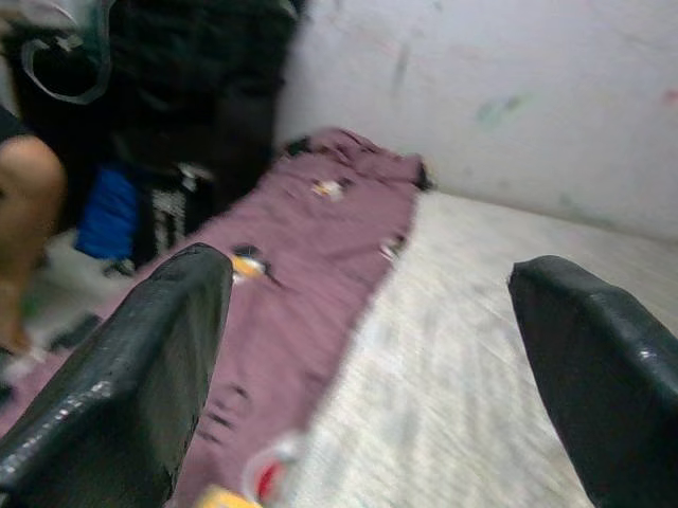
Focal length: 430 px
Estimate the camera's range to the point at (196,457). A rough figure will do. Don't use digits.
Forty-two centimetres

Which sits in front relative to the camera, the point at (589,347) or the point at (466,347)?
The point at (589,347)

The point at (275,195) and the point at (605,355): which is further from the camera?
The point at (275,195)

Estimate the true distance between the point at (275,195) and the point at (466,347). A rough figure will do. Don't use digits.
Sixty-one centimetres

What's the 3D distance the point at (589,347) to the point at (371,223)? A rough figure will do. Don't use digits.
Ninety-six centimetres

the depth at the point at (371,223)? A rough figure will do. Don't use digits.
One hundred three centimetres

How much distance lies between the point at (196,457) and the point at (605,355), point to point? A rough figure will do. Don't use digits.
Forty-four centimetres

Distance of the point at (493,276) from the lens? A rough figure will do. Don't use digits.
Ninety-four centimetres

